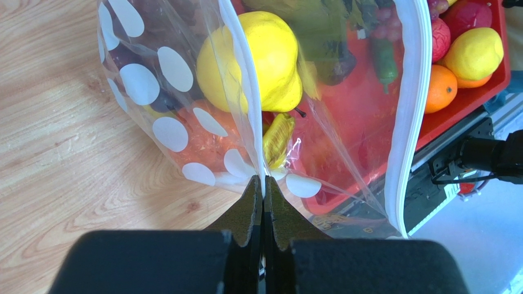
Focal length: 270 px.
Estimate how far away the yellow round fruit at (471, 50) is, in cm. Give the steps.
True span: about 6.9 cm
Opposite edges: (457, 38), (495, 70)
Span in pixels = sqrt((495 - 457)^2 + (70 - 38)^2) = 50 px
Depth = focal length * true span / span in pixels = 270 * 6.9 / 50 = 37.3 cm
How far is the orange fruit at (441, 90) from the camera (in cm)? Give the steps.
True span: about 6.2 cm
Opposite edges: (439, 110), (445, 68)
Span in pixels = sqrt((445 - 439)^2 + (110 - 68)^2) = 42 px
Depth = focal length * true span / span in pixels = 270 * 6.2 / 42 = 39.9 cm
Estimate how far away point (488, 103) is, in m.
0.567
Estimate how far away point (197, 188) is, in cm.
33.3
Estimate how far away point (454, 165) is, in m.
0.524
